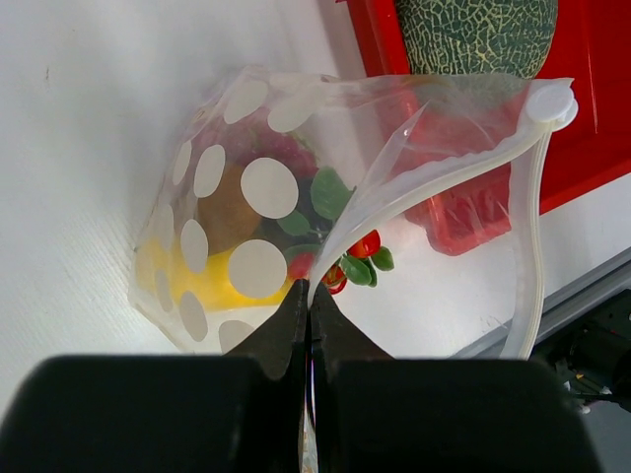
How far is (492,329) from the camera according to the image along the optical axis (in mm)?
441

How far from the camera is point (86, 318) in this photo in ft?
0.999

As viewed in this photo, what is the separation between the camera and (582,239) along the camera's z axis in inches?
18.01

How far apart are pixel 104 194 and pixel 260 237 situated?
170 mm

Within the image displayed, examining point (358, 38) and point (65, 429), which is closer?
point (65, 429)

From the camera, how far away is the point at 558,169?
37.5 cm

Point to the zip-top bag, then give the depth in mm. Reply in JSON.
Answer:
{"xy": [258, 186], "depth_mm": 201}

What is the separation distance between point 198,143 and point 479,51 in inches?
7.51

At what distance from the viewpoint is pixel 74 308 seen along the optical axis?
300 millimetres

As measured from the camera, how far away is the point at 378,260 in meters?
0.267

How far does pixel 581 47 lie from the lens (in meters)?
0.399

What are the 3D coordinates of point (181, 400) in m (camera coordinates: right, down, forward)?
(-0.011, 0.013, 0.031)

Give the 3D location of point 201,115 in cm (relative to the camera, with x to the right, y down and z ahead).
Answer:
(-8.7, -9.3, 28.8)

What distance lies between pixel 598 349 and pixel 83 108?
1.897 ft

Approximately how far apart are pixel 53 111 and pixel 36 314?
15.4 cm

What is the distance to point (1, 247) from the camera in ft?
0.911

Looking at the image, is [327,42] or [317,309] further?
[327,42]
